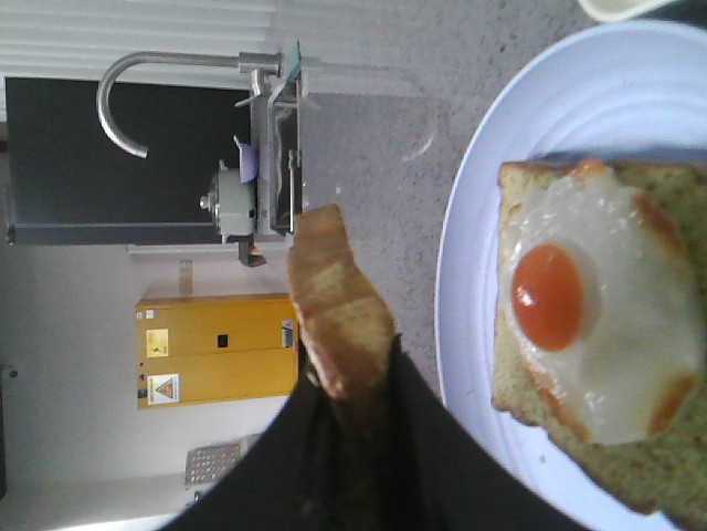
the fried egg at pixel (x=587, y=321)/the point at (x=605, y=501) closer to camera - The fried egg at pixel (x=587, y=321).
